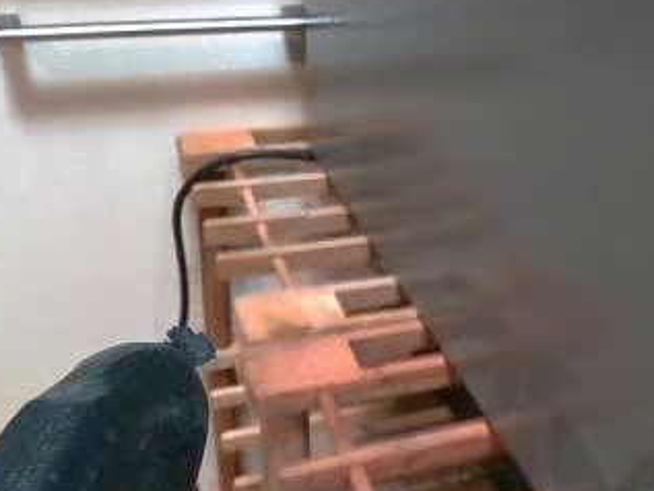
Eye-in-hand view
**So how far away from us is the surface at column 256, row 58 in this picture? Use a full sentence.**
Seen from the camera, the surface at column 256, row 58 lies at a depth of 590 mm.

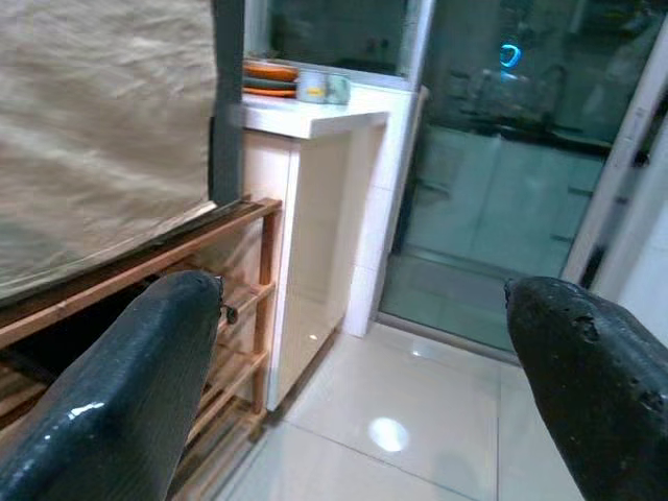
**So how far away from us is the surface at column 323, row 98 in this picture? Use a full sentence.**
Seen from the camera, the surface at column 323, row 98 lies at a depth of 1092 mm.

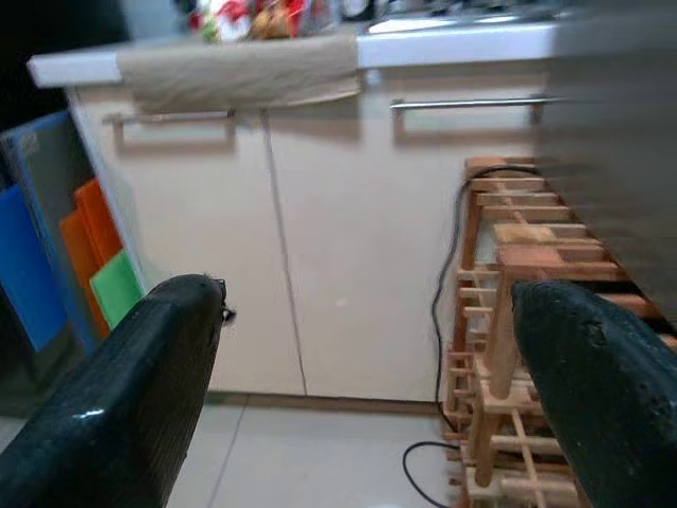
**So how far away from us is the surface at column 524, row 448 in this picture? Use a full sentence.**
Seen from the camera, the surface at column 524, row 448 lies at a depth of 428 mm.

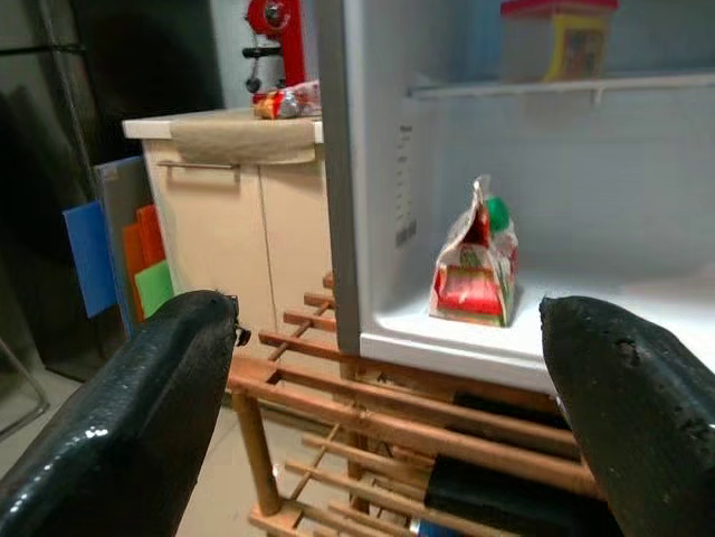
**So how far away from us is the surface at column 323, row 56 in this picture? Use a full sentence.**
Seen from the camera, the surface at column 323, row 56 lies at a depth of 316 mm.

